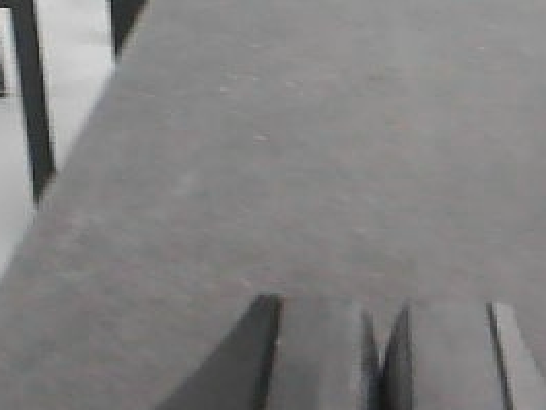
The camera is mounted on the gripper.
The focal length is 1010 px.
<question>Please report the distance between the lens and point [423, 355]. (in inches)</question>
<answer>4.1 in, roughly.</answer>
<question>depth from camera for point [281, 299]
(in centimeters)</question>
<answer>Looks like 11.9 cm.</answer>
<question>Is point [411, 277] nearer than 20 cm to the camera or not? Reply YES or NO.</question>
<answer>NO</answer>
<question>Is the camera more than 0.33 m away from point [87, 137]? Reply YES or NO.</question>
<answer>YES</answer>
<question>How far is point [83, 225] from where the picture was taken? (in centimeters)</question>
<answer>The camera is 39.6 cm from point [83, 225].</answer>
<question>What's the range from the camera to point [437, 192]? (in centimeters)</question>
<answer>The camera is 41.4 cm from point [437, 192].</answer>
